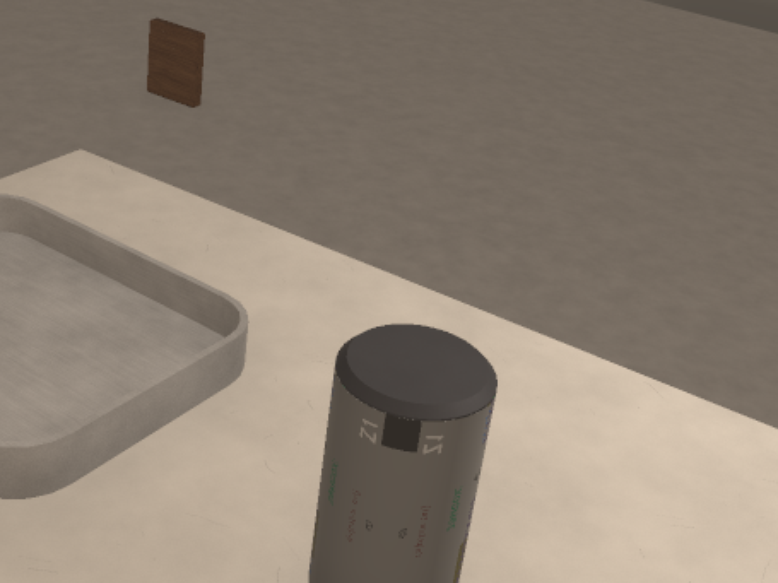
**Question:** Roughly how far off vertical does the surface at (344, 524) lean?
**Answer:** about 0 deg

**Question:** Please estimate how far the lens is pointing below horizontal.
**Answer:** about 29 deg

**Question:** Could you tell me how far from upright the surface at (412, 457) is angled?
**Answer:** about 0 deg

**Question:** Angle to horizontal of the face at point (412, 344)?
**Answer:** about 0 deg

